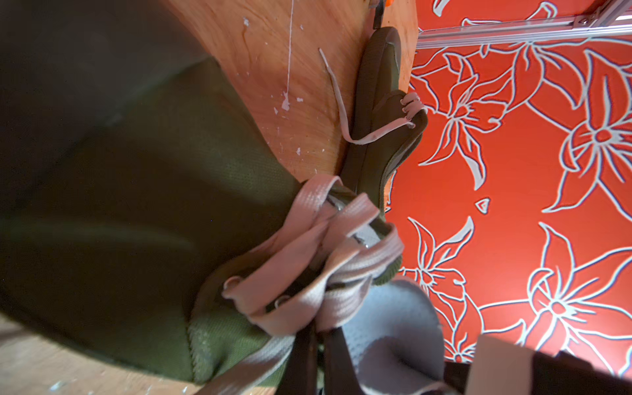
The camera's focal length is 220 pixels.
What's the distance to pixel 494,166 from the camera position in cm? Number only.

62.0

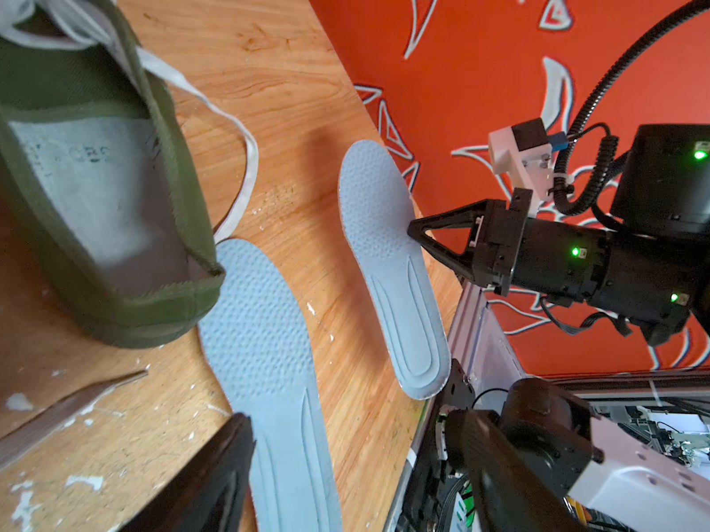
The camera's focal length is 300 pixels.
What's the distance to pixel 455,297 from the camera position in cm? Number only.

51.1

